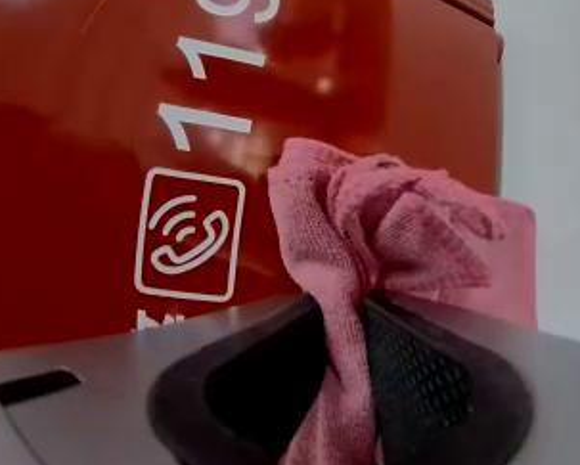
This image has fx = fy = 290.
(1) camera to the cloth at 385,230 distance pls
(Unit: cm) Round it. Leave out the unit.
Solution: 10
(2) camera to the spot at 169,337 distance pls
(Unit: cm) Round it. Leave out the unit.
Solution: 8
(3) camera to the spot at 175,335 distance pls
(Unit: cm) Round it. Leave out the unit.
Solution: 8
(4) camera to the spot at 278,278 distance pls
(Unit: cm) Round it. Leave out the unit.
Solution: 12
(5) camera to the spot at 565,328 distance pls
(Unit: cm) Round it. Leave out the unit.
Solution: 11
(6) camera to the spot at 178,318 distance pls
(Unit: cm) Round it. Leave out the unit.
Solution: 11
